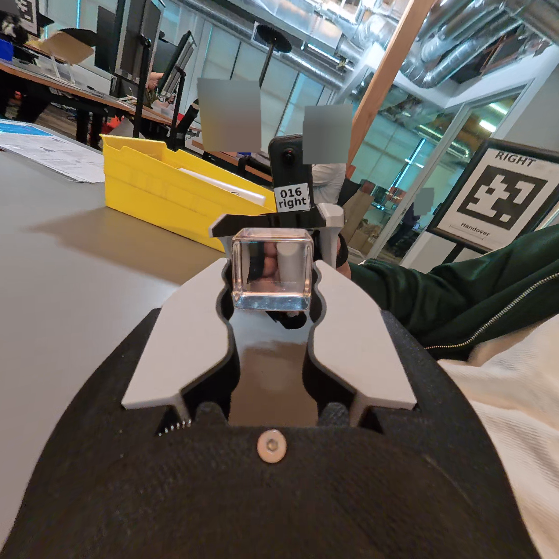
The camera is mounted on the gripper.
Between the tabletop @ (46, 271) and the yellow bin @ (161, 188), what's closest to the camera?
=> The tabletop is in front.
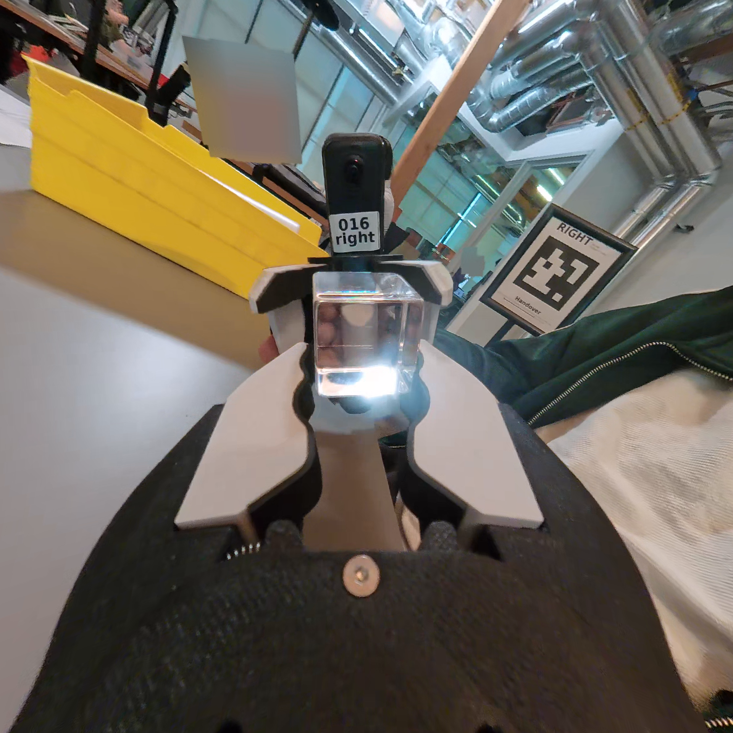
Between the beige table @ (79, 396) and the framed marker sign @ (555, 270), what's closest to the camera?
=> The beige table is in front.
